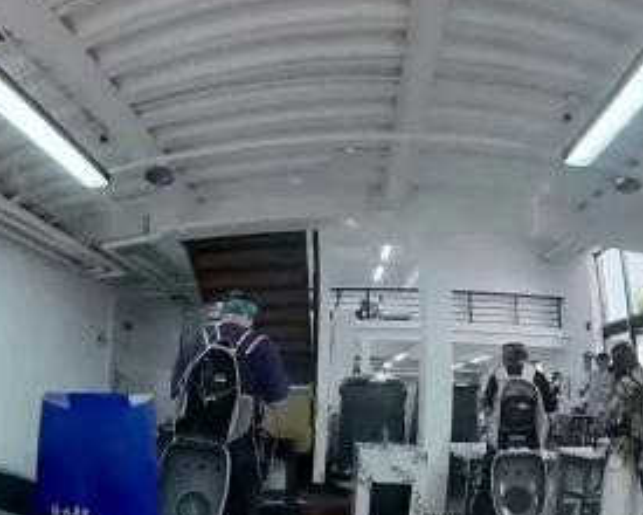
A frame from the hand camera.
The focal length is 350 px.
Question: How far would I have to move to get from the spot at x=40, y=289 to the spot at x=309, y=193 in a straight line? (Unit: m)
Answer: 2.83

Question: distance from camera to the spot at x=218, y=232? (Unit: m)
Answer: 3.40

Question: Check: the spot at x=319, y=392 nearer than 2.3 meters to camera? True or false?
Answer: False.

